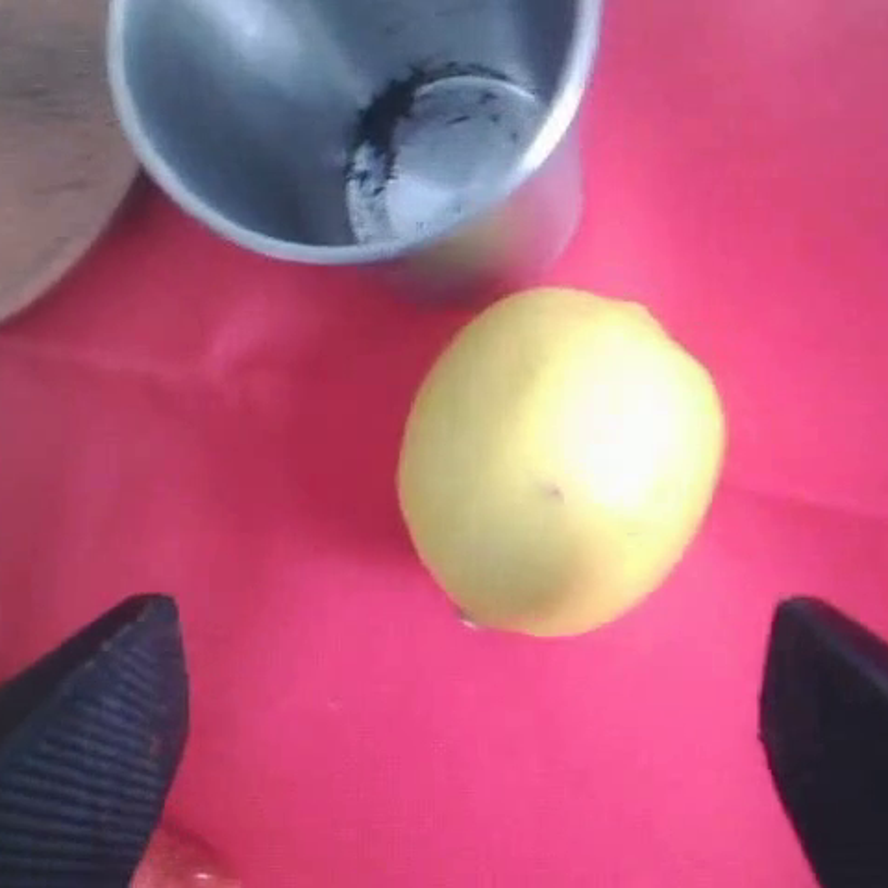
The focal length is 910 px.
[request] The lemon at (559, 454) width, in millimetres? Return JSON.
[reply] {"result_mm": 60}
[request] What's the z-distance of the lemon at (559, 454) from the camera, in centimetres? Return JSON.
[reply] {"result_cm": 14.7}
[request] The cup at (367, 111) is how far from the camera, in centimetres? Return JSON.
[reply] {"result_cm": 21.7}
